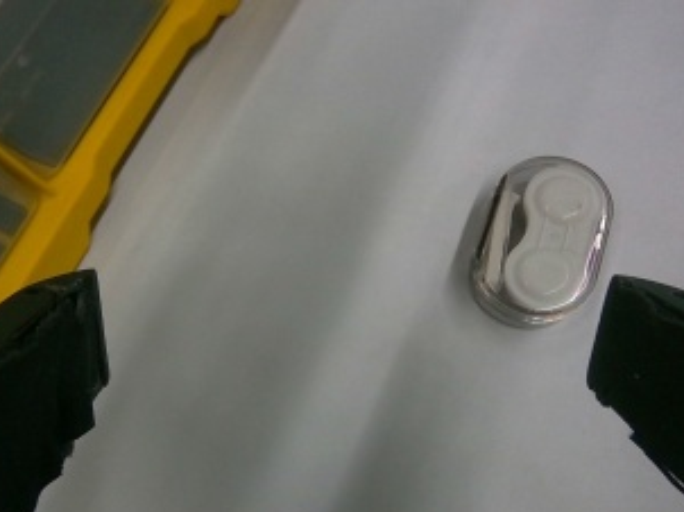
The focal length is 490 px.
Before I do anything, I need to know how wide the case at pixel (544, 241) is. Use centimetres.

Roughly 4.1 centimetres.

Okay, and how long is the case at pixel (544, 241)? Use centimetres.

Roughly 6.4 centimetres.

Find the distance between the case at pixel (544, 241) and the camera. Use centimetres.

Roughly 17.3 centimetres.

